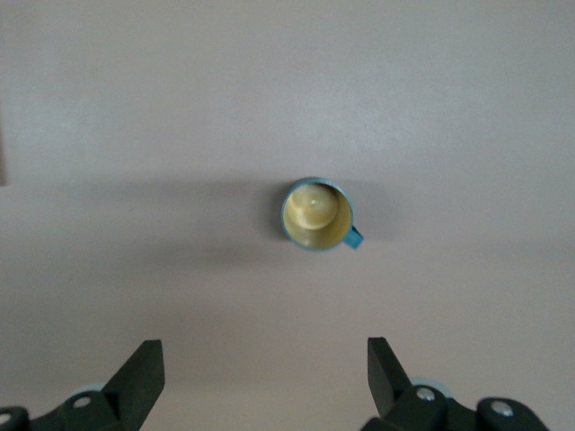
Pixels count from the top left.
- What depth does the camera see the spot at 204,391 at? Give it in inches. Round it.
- 22 in.
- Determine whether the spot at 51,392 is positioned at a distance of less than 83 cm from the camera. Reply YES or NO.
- YES.
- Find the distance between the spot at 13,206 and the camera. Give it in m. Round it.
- 0.50 m.
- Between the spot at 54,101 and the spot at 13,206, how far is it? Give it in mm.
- 165 mm.
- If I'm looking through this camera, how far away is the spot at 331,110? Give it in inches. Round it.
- 18 in.
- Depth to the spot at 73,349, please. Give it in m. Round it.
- 0.54 m.
